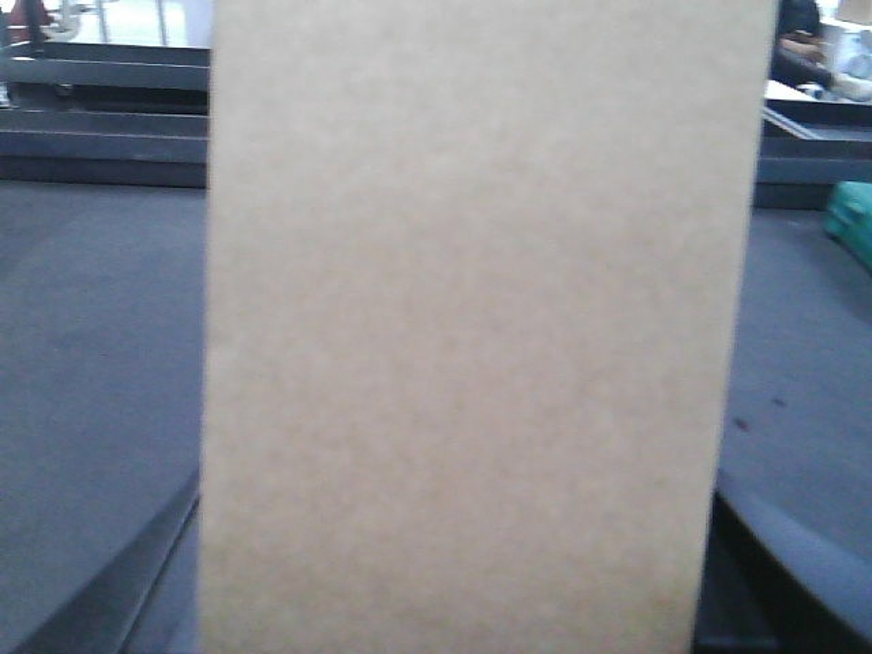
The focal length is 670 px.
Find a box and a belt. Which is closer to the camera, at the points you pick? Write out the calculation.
Box: pixel (478, 329), depth ~ 7.9 cm
Belt: pixel (97, 342), depth ~ 63.1 cm
Compare the depths: 7.9 < 63.1
Closer to the camera: box
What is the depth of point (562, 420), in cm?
8.0
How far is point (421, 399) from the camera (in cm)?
8.0
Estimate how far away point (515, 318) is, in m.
0.08
